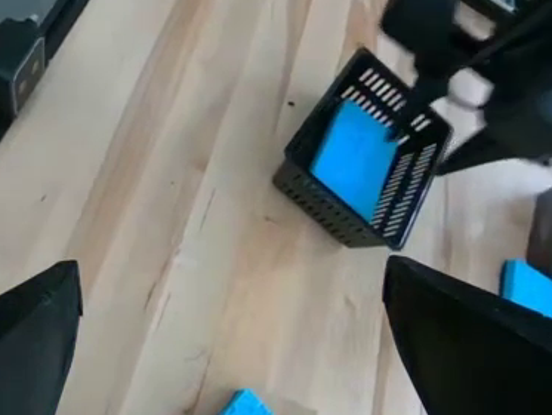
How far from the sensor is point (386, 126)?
18.05 inches

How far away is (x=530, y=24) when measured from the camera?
12.05 inches

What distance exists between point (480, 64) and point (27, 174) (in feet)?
0.997

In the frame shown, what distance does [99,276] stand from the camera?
30.3 cm

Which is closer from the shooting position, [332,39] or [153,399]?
[153,399]

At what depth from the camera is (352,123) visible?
17.26 inches

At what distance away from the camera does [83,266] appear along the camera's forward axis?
299mm

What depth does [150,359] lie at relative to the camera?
0.987 feet

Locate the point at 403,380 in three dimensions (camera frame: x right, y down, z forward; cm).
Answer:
(9.7, 13.5, 39.6)

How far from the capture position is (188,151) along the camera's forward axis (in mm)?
372

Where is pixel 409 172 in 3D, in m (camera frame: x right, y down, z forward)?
(0.109, -0.029, 0.425)

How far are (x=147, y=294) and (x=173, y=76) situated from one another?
0.602 feet

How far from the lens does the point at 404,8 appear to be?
0.316 metres

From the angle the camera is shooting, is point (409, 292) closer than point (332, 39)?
Yes

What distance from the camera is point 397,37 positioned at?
32.0 centimetres

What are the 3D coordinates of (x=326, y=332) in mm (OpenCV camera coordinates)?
(37, 95, 376)

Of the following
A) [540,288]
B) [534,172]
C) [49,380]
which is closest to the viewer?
[49,380]

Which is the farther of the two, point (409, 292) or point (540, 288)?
point (540, 288)

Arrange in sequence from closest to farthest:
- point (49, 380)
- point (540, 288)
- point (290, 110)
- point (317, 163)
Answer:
1. point (49, 380)
2. point (317, 163)
3. point (290, 110)
4. point (540, 288)

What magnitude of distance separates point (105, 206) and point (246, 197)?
112 mm

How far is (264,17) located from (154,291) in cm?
29.5

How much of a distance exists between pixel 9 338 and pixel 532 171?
62.1cm
